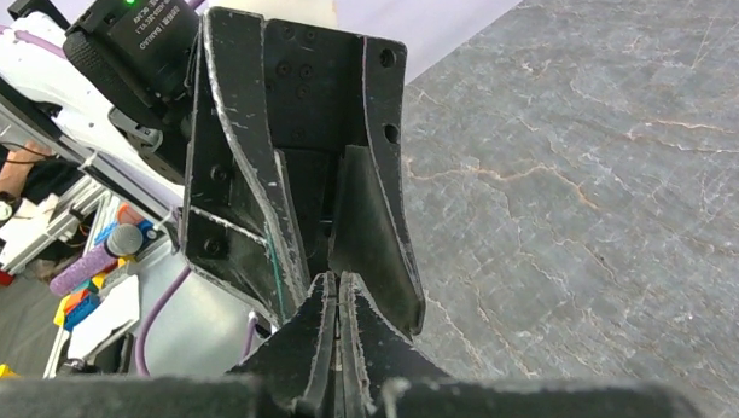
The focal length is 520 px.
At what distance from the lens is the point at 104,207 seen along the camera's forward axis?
1095 mm

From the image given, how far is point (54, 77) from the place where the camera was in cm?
40.1

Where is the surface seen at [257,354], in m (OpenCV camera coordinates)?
(-0.019, 0.024, 0.086)

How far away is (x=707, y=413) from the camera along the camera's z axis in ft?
0.974

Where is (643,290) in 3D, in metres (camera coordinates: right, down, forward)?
(0.185, 0.056, 0.361)

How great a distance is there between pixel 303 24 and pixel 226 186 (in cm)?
7.2

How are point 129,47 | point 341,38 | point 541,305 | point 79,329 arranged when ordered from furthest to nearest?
point 79,329
point 541,305
point 129,47
point 341,38

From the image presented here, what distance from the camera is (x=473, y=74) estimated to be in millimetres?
633

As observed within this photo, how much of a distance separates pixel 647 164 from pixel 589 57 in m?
0.166

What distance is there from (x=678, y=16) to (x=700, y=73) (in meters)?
0.087

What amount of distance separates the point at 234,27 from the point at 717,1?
48.2 centimetres

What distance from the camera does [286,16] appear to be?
21.5cm

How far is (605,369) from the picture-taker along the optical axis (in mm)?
342

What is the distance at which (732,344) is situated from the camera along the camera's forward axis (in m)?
0.312

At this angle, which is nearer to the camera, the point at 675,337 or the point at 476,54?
the point at 675,337

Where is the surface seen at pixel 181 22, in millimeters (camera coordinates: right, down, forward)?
(-93, -93, 256)

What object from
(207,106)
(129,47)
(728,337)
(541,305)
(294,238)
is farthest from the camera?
(541,305)

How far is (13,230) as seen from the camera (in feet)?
4.063

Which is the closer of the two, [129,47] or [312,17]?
[312,17]

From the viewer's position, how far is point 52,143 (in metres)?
0.686

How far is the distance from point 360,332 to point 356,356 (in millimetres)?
11

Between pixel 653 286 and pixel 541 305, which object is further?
pixel 541 305

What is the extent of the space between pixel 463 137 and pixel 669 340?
0.301m
